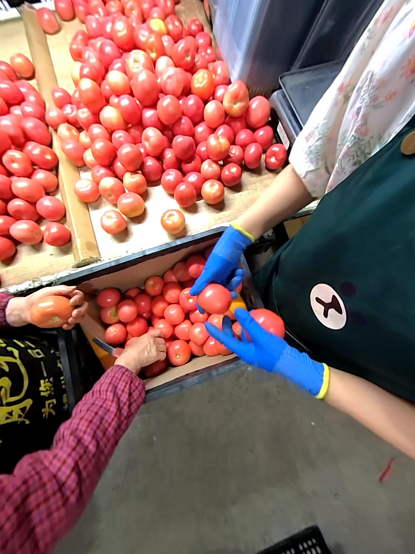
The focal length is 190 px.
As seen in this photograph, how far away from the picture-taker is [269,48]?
528 millimetres

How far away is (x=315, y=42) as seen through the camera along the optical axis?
0.535m

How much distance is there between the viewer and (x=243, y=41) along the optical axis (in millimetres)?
515

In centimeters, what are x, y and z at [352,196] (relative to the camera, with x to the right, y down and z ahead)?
(15.3, -8.5, 19.9)

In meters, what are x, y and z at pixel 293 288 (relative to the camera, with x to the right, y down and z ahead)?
(0.153, 0.021, 0.335)

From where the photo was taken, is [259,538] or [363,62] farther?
[259,538]

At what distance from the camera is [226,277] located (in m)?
0.381

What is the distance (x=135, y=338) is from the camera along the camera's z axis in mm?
584

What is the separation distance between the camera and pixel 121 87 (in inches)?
20.94

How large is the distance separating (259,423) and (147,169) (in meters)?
1.370

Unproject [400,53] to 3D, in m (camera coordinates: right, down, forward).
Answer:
(0.145, -0.168, 0.141)

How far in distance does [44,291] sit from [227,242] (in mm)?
371

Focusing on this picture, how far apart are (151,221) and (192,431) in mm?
1149

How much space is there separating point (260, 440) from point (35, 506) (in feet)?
3.879

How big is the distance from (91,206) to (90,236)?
4.13 inches

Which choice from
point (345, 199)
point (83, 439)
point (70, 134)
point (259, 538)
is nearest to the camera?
point (345, 199)

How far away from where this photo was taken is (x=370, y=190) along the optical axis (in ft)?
0.586

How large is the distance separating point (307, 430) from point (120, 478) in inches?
41.57

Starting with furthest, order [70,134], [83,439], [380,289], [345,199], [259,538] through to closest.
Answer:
[259,538], [70,134], [83,439], [345,199], [380,289]

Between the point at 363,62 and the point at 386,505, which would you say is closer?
the point at 363,62

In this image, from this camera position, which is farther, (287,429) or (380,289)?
(287,429)

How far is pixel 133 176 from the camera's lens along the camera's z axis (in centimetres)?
53.6

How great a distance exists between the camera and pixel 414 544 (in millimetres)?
904
